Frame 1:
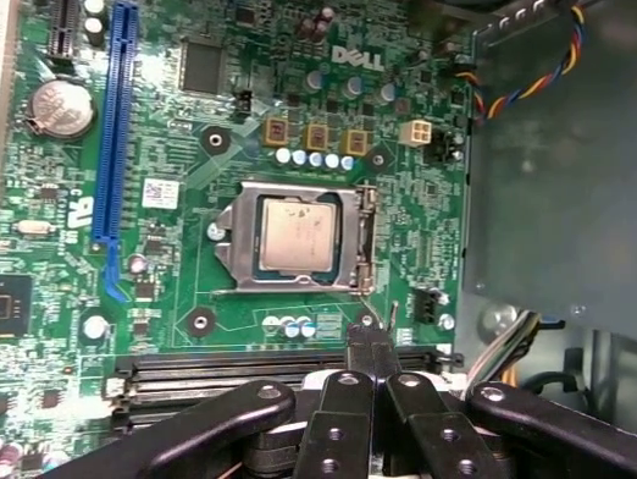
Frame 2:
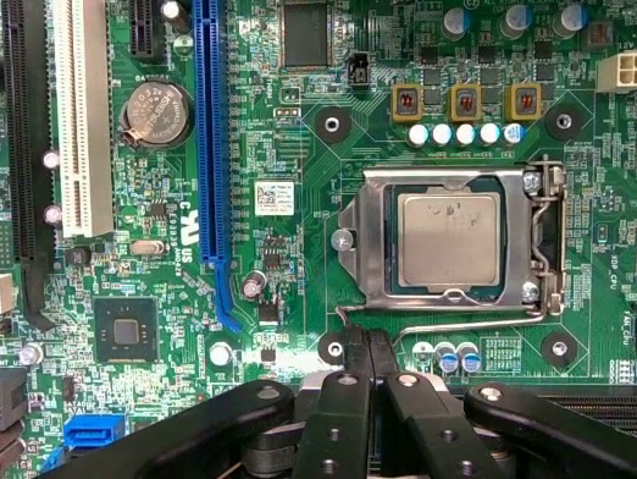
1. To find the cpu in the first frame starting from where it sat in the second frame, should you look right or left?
left
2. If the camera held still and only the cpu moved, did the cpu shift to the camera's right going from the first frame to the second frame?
yes
